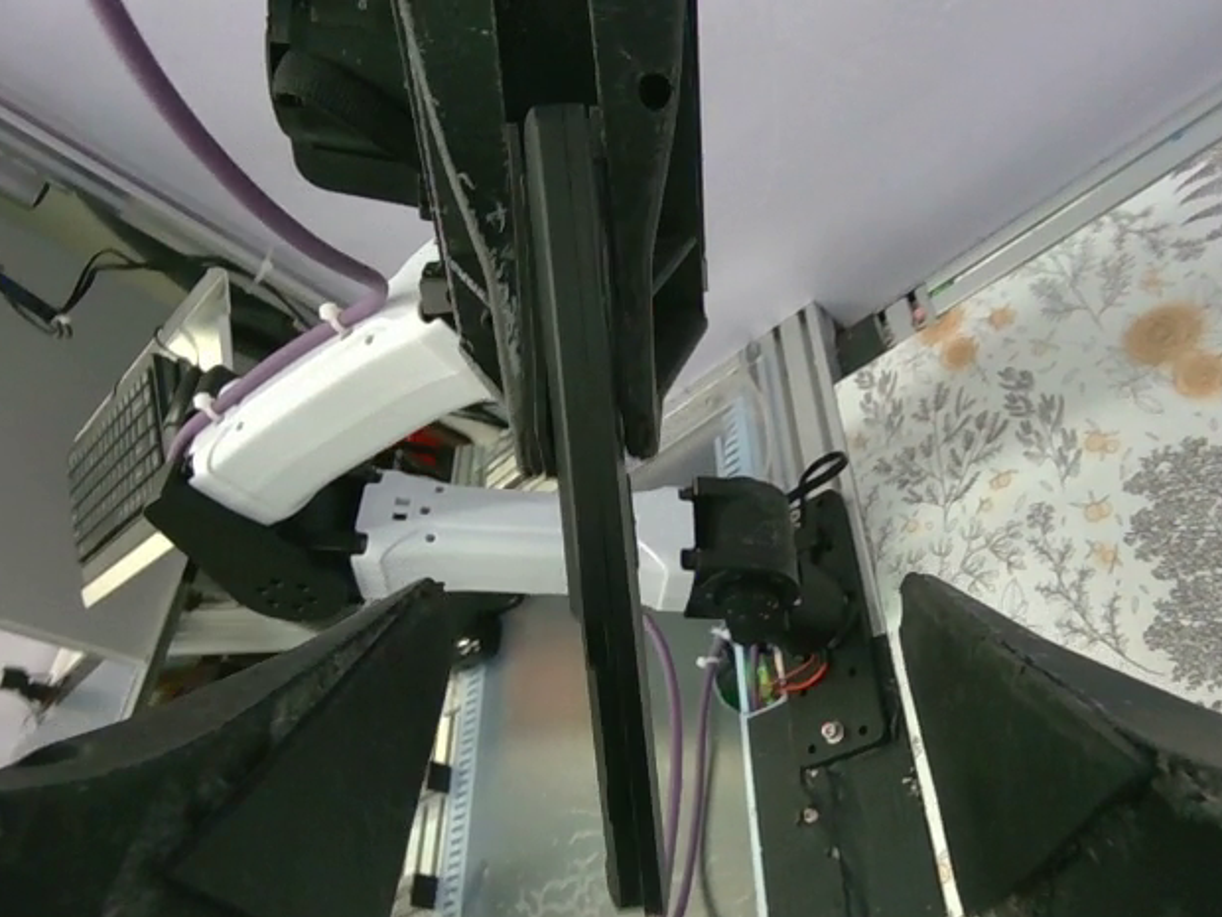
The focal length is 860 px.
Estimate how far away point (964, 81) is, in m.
0.618
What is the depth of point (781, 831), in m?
0.551
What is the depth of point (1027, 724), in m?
0.090
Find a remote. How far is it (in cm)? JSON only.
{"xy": [596, 572], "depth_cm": 15.1}
